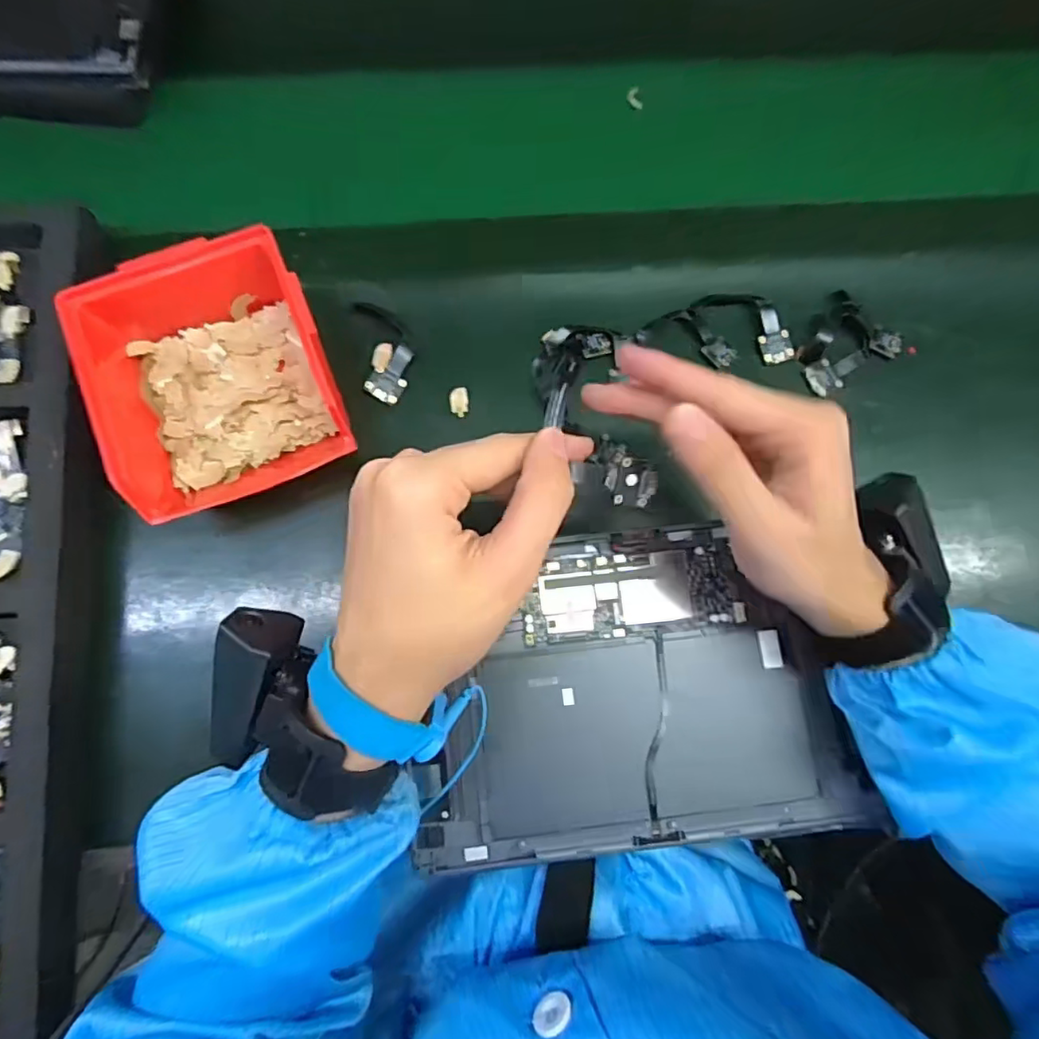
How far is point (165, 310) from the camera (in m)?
0.309
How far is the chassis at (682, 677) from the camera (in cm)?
32.6
